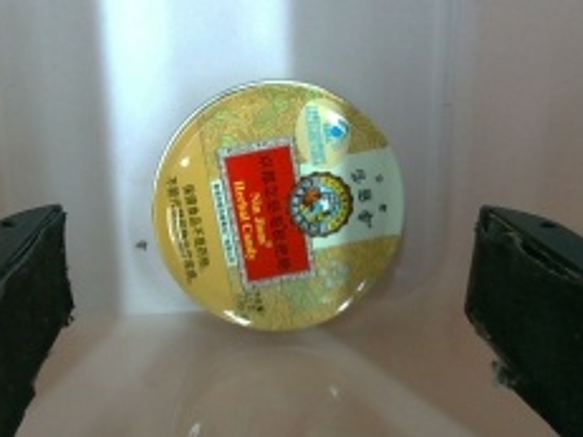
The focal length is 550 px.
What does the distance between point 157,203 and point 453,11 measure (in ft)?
0.34

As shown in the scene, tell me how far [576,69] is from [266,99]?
0.10m

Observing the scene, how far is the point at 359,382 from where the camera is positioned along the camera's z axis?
0.484 feet

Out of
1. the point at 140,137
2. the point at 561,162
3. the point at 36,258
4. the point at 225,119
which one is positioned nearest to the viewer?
the point at 36,258

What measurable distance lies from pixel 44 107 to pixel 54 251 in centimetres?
9.5

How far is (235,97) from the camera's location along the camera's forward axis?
5.59 inches

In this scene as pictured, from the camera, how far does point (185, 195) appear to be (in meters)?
0.14

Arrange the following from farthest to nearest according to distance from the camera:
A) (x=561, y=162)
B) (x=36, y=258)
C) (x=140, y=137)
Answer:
(x=561, y=162)
(x=140, y=137)
(x=36, y=258)

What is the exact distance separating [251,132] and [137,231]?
5.3cm

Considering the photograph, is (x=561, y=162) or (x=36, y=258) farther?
(x=561, y=162)

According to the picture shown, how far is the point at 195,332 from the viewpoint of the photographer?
16.8 cm

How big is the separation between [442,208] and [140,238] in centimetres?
9.6

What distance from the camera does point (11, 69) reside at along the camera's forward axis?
0.500 feet

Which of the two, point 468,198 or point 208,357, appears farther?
point 468,198

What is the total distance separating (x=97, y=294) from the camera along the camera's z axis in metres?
0.17

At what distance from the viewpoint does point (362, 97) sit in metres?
0.17

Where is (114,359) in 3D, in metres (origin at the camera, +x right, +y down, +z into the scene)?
(-0.050, 0.040, 0.151)

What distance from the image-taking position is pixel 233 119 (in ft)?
0.47

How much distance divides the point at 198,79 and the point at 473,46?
0.08 metres

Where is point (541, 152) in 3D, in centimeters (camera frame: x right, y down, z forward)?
(7.8, -2.1, 18.3)

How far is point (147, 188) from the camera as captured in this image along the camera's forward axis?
16.7cm

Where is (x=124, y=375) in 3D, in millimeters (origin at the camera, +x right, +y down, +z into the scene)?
(-45, 42, 145)

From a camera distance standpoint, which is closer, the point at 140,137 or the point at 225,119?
the point at 225,119
